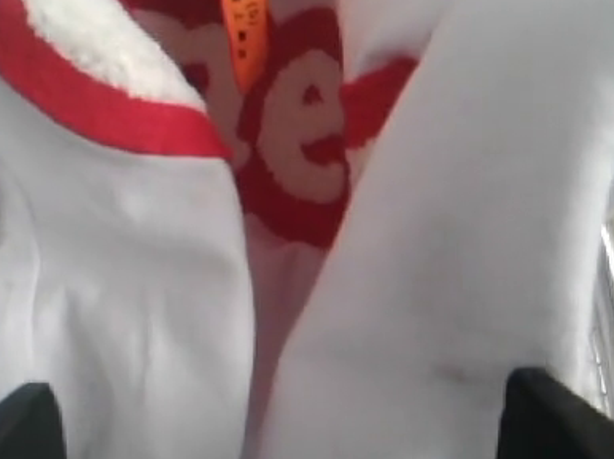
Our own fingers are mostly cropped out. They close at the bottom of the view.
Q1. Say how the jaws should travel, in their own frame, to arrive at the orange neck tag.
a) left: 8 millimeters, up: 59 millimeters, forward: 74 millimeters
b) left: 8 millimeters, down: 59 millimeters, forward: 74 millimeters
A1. a)

